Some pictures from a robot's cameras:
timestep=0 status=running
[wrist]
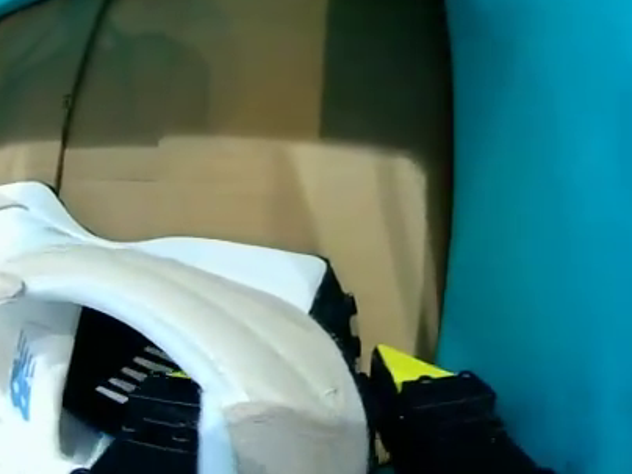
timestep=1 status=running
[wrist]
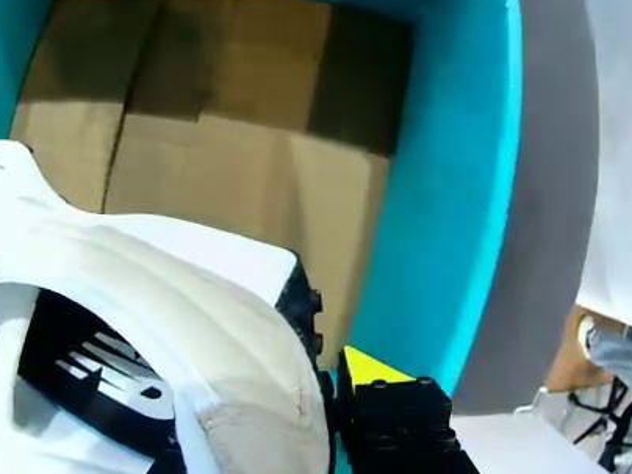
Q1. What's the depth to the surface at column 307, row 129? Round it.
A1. Roughly 0.23 m from the viewpoint.

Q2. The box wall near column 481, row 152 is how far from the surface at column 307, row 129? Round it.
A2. 0.14 m or so.

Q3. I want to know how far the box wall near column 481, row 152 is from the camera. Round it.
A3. It's 0.11 m away.

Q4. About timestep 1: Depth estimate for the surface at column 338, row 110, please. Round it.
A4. Its depth is about 0.23 m.

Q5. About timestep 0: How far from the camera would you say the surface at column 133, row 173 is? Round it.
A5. That's 0.14 m.

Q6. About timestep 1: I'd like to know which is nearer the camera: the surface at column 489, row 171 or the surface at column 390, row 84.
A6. The surface at column 489, row 171 is nearer the lens.

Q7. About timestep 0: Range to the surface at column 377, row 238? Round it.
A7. It's about 0.15 m away.

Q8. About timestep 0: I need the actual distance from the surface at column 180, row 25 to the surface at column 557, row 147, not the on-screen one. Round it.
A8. My estimate is 0.19 m.

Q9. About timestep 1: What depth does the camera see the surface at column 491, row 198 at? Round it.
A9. Approximately 0.10 m.

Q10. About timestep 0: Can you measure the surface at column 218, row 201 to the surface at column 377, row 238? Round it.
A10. Roughly 0.08 m in a straight line.

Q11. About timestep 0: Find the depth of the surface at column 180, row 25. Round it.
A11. It's about 0.14 m away.

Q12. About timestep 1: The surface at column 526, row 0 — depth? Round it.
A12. Estimated at 0.23 m.

